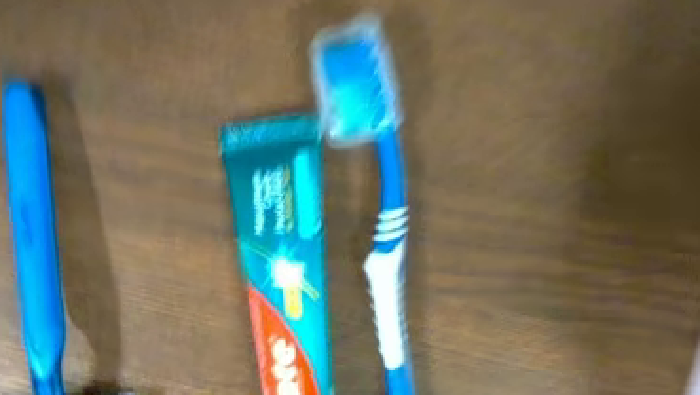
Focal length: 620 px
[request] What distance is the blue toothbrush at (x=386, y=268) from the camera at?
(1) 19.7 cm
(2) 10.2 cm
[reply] 1
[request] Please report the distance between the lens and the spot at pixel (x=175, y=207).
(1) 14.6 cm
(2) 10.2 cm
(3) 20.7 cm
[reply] 3
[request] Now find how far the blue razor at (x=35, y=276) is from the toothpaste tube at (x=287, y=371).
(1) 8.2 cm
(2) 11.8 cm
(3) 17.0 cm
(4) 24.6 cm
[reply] 1
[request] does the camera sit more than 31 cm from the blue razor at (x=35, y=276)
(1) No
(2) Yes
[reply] 1
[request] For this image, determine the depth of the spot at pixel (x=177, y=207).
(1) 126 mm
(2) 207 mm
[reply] 2
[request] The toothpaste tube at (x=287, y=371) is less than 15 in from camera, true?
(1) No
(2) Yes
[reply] 2
